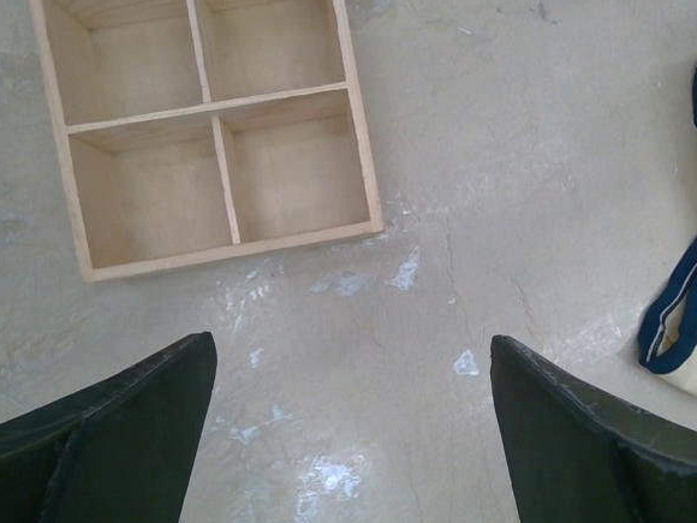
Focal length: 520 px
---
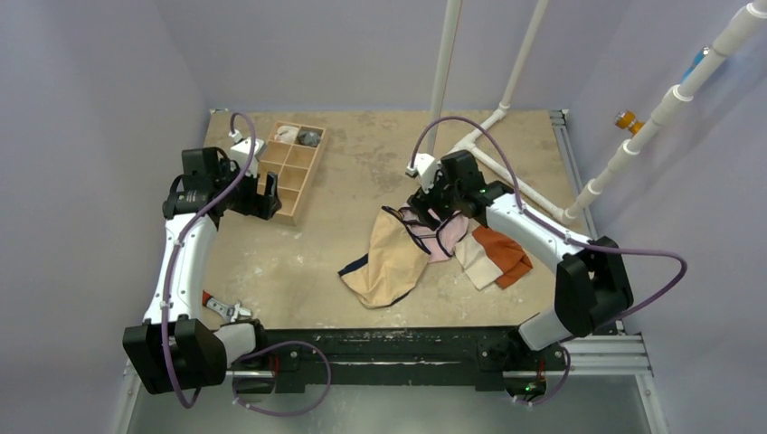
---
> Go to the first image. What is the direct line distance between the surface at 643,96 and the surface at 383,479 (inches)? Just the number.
11.9
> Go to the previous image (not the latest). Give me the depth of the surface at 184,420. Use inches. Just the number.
5.0
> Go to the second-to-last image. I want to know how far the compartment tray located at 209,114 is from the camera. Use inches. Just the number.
11.0
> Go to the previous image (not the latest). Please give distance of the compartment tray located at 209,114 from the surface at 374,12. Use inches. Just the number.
5.1
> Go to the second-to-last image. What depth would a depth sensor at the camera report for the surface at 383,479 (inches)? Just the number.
13.1
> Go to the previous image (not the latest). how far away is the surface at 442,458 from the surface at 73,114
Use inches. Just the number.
11.7
